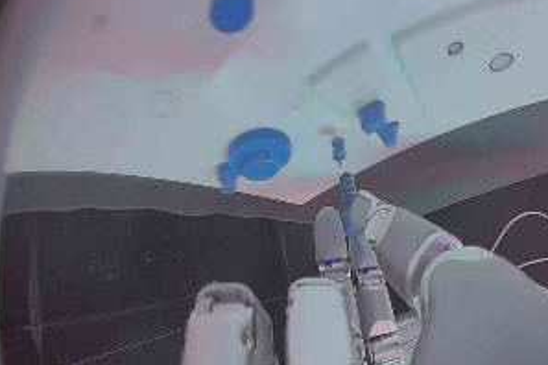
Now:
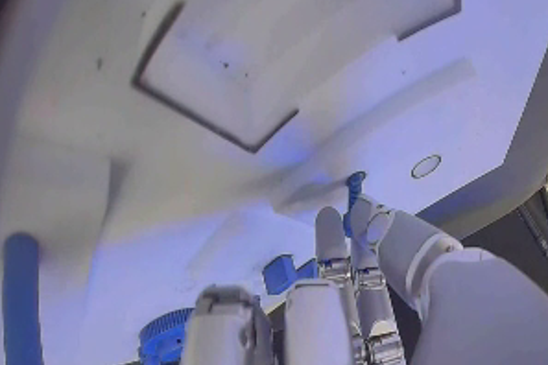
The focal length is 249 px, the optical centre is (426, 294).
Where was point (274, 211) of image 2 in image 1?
[393, 48]
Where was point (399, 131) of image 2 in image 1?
[491, 22]
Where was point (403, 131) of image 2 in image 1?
[493, 24]
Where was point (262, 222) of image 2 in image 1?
[381, 55]
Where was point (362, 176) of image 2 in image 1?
[460, 46]
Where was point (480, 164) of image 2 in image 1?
[537, 89]
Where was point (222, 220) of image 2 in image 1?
[359, 36]
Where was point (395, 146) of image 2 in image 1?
[486, 34]
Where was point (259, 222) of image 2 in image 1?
[379, 53]
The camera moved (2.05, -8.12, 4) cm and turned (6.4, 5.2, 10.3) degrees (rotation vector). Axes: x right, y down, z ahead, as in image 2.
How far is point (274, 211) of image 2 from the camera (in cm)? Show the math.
In image 1: (393, 48)
Lens distortion: too large to triangulate
Depth ≈ 11.5 cm
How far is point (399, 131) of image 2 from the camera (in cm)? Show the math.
In image 1: (491, 22)
Lens distortion: too large to triangulate
Depth ≈ 11.7 cm
